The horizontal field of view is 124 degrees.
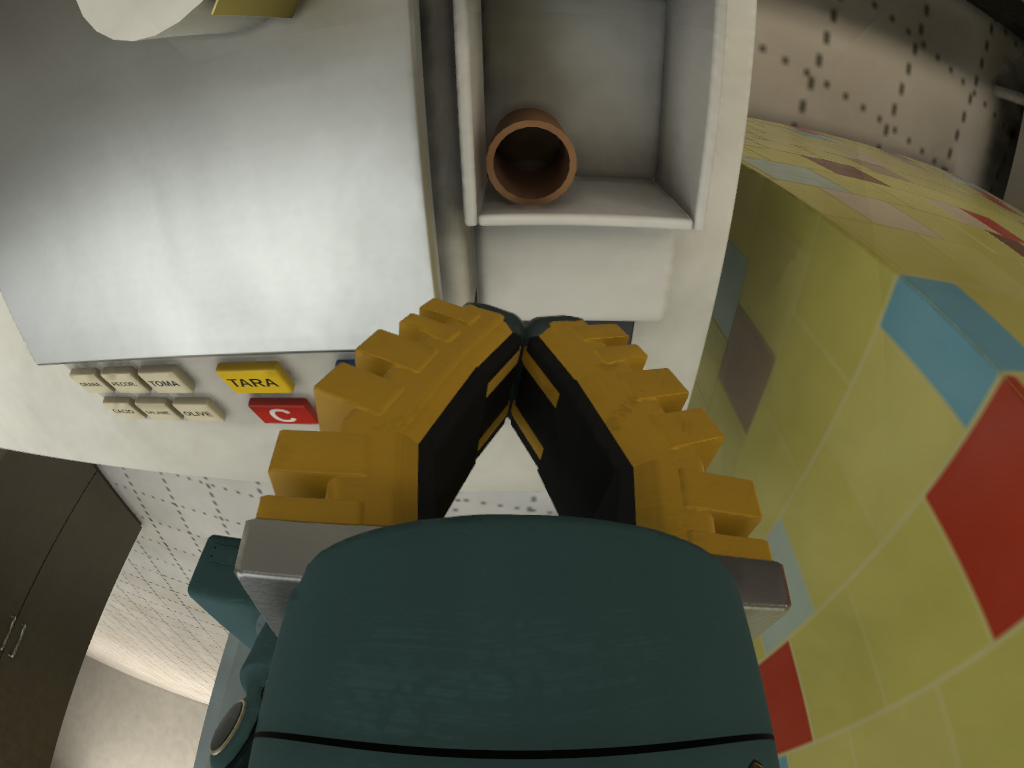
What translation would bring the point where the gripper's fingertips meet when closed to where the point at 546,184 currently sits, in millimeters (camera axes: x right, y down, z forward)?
(16, -97, 99)

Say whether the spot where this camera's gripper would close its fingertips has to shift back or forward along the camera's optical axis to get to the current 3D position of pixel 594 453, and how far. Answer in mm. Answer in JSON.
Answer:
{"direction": "back", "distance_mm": 30}

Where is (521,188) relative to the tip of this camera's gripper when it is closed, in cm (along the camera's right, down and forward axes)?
(0.4, -9.4, 9.8)

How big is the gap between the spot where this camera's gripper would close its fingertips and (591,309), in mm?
155

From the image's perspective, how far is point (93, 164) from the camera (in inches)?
6.12

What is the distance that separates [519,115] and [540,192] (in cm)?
4.0

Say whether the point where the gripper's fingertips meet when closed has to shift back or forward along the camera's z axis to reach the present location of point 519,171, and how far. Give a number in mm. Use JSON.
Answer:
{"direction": "forward", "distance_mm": 126}

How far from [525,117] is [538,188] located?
3.7 cm

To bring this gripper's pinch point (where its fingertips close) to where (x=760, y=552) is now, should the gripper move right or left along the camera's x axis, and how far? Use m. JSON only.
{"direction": "right", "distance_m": 0.039}

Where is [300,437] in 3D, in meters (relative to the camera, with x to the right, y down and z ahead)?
(-0.034, 0.009, 0.070)

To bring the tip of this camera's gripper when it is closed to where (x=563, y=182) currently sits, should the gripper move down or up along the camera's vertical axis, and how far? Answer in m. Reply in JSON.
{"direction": "up", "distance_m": 0.090}

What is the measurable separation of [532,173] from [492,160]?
5.7 cm

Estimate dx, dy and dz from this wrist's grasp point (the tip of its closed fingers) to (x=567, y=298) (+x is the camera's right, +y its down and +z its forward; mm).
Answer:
(30, -47, 139)

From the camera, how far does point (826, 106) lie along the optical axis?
2.965 ft

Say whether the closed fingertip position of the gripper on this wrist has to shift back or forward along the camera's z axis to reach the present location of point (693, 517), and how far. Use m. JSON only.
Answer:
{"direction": "back", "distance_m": 0.048}

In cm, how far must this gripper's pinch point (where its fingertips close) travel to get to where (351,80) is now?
13.5

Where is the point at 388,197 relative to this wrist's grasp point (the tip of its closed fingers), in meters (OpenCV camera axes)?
(-0.052, -0.077, 0.063)

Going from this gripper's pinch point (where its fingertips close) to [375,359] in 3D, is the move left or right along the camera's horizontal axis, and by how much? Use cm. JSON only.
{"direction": "left", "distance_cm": 2.8}

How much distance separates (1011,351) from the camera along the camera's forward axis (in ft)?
0.532

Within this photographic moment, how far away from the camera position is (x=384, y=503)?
0.065 m
